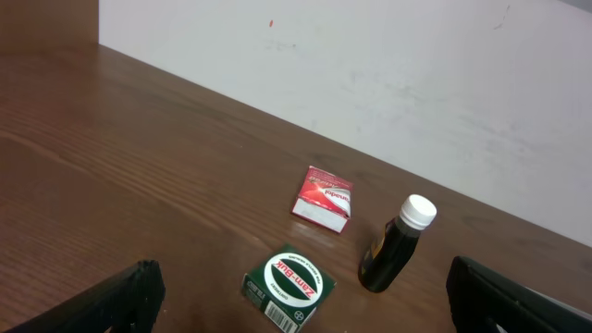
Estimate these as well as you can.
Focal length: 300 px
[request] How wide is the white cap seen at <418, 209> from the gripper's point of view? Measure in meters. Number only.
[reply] 0.029
